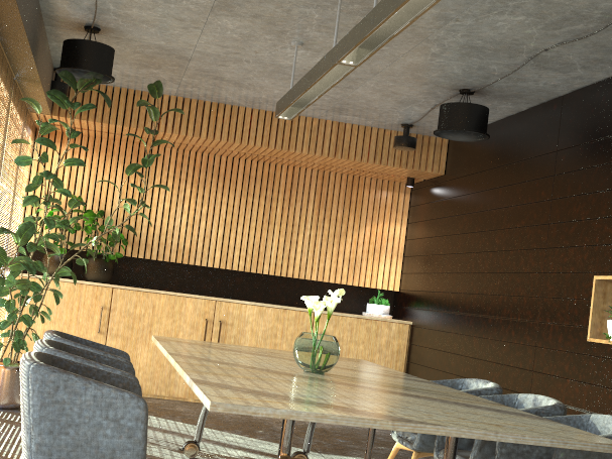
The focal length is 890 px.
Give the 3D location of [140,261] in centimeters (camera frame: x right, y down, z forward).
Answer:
(-211, 41, 1127)

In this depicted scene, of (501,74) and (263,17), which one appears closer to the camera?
(263,17)

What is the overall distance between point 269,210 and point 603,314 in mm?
5426

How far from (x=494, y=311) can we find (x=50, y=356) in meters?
5.45

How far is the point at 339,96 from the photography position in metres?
9.28

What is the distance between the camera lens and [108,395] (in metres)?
4.09

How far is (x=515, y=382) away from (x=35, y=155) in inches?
246

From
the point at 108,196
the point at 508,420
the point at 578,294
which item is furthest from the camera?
the point at 108,196

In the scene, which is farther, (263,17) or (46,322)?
(46,322)

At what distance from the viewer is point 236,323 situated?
10.7 meters

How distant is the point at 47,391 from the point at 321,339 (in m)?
1.92

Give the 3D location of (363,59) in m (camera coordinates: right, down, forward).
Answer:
(0.35, -1.05, 5.57)

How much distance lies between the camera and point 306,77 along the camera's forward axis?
21.6 ft

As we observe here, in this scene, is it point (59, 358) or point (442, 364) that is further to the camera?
point (442, 364)

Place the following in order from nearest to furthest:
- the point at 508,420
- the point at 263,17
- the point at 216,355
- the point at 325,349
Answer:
the point at 508,420
the point at 325,349
the point at 216,355
the point at 263,17

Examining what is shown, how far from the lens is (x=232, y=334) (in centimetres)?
1069

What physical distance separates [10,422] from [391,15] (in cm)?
501

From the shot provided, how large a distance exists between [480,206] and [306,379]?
516 cm

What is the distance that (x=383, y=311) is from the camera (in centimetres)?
1147

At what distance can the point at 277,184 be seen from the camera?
11.5 metres

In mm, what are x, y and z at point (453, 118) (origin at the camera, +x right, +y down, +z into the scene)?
(1332, -1007, 8286)

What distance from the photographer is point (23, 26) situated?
249 inches

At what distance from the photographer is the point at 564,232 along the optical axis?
7.90 m
